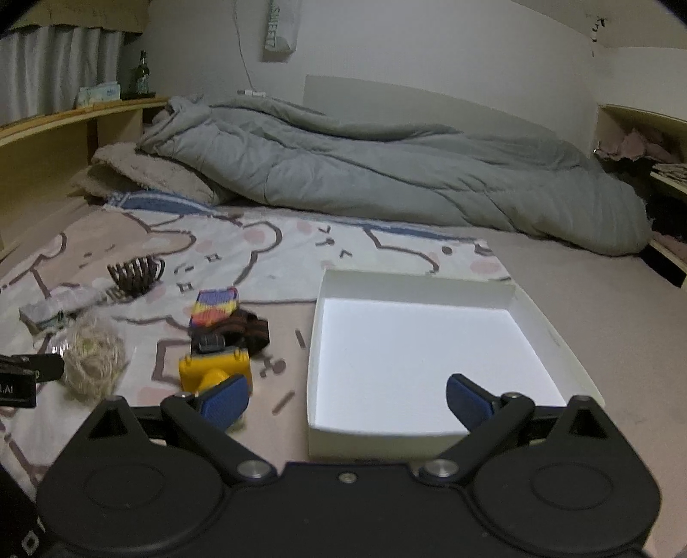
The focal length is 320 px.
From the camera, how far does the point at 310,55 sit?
3.426ft

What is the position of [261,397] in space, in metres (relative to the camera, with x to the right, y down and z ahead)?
(-0.091, 0.102, 0.309)

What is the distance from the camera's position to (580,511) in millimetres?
35

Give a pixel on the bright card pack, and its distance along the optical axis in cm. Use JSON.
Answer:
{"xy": [215, 307], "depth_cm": 40.1}

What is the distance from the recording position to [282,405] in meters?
0.304

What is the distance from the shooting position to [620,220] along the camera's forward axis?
2.693 feet

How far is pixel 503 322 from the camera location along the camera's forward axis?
18.32 inches

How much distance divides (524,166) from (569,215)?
0.268m

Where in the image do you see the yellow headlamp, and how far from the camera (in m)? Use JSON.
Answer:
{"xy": [215, 365], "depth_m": 0.282}

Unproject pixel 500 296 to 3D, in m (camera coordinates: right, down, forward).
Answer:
(0.245, -0.002, 0.483)

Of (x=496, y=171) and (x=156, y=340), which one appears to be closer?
(x=156, y=340)

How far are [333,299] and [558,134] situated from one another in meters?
1.453

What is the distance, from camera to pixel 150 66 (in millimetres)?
971

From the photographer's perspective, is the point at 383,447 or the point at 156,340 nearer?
the point at 383,447

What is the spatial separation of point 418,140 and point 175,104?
83.2cm

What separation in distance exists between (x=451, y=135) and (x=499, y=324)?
90.7 centimetres

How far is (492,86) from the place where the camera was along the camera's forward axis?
3.509ft

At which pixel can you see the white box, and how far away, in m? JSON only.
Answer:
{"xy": [412, 283], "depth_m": 0.472}

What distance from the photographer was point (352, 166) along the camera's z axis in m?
0.844

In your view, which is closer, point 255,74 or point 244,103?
point 244,103
